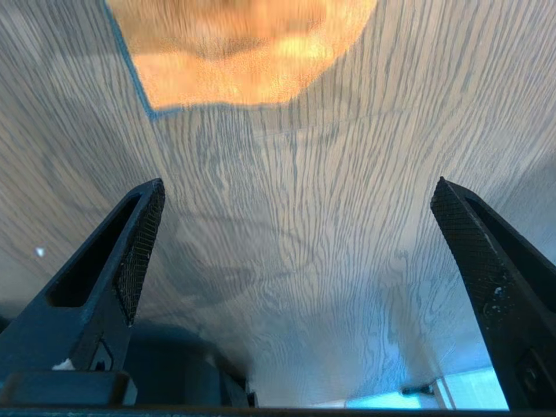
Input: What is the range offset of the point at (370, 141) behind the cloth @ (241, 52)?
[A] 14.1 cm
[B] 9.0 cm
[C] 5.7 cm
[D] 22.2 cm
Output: B
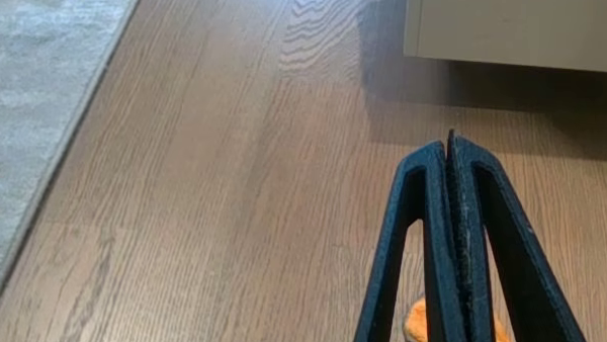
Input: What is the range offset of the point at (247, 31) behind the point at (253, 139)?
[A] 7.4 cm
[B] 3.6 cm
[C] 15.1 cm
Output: C
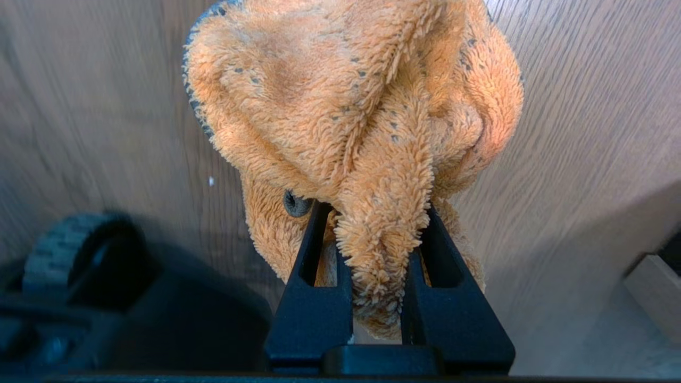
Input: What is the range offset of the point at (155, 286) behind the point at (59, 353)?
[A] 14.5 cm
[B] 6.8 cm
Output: A
